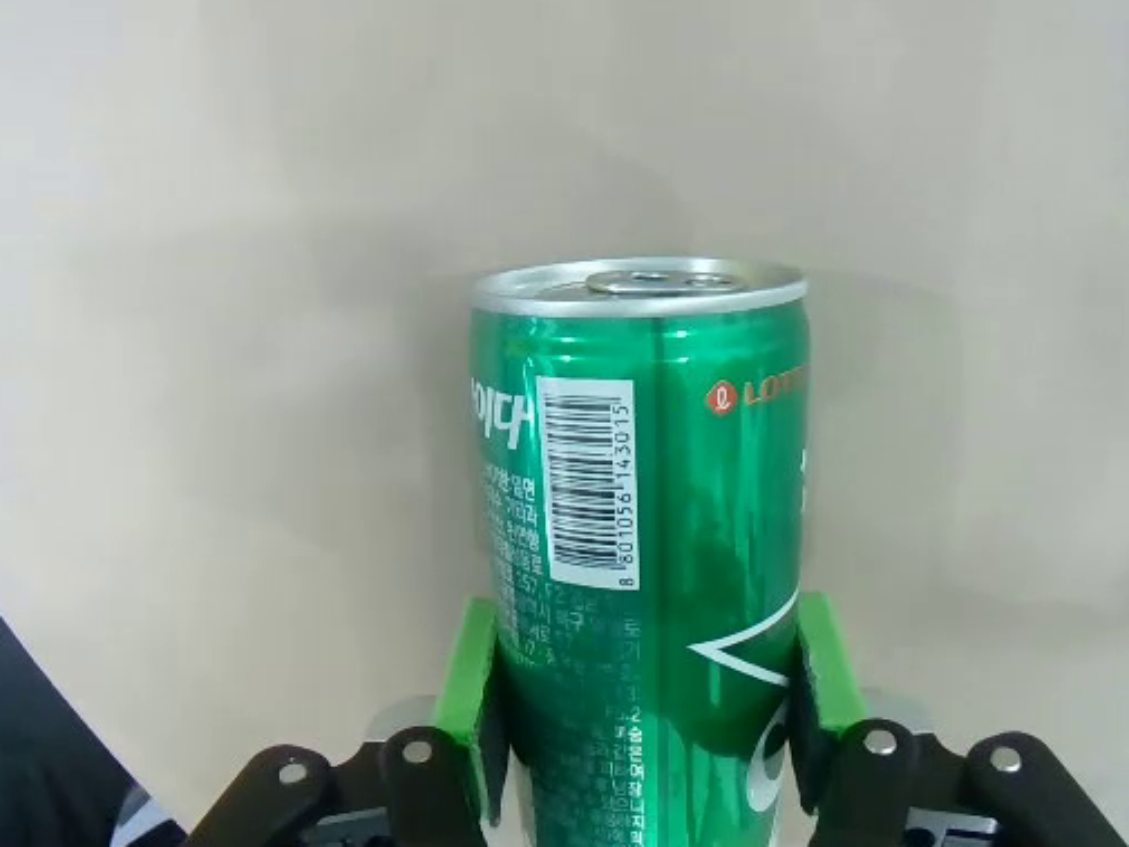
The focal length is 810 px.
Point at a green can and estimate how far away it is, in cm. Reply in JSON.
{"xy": [638, 385], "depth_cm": 10.4}
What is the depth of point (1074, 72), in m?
0.126
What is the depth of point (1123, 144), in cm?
12.9
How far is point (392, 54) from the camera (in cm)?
13.6
